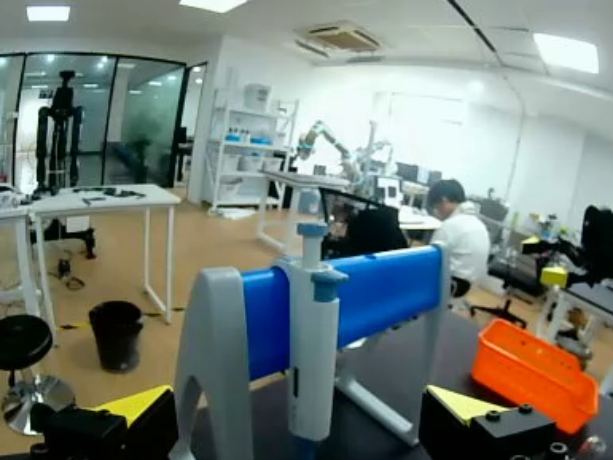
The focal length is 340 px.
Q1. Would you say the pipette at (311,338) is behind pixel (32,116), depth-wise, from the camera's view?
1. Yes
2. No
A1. 2

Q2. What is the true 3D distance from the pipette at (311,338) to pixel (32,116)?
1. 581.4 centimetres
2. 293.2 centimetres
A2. 1

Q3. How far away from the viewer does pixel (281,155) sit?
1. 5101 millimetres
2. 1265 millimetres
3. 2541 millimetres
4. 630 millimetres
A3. 1

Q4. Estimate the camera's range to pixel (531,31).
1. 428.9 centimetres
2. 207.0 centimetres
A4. 2

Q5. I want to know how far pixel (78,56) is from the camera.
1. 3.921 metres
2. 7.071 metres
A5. 1

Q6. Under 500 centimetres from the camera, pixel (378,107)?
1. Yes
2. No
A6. 2

